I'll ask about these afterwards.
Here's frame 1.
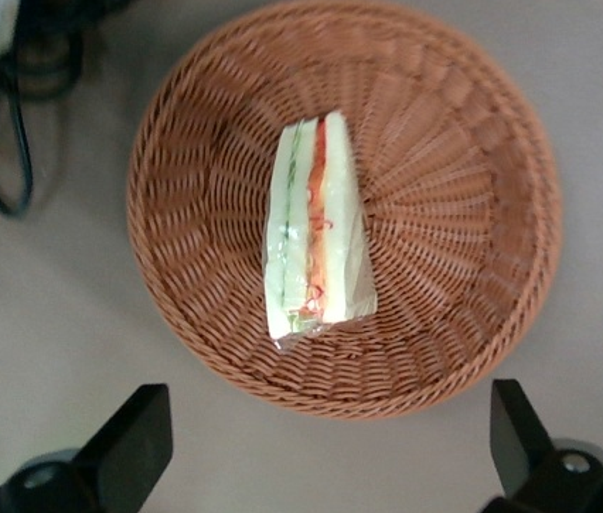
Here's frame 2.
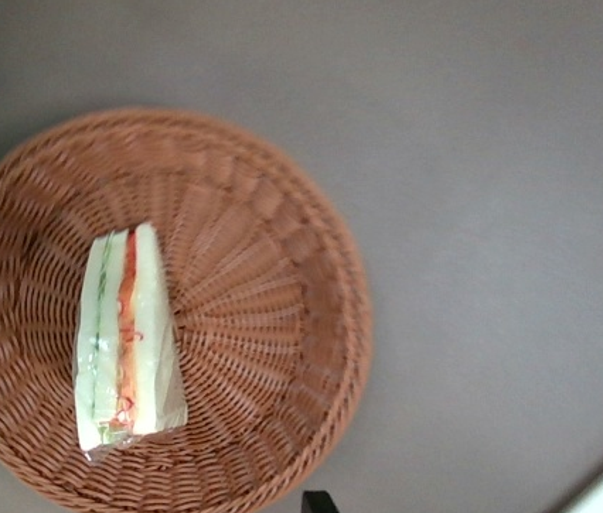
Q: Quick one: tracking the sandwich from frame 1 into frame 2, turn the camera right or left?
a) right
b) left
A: b)
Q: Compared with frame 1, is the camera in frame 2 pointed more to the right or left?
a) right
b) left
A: a)
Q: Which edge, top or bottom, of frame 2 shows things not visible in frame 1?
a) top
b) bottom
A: a)
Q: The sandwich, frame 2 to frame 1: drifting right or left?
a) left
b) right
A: b)
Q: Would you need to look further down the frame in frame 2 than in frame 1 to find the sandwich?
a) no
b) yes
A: b)
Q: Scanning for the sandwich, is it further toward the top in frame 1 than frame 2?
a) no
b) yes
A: b)
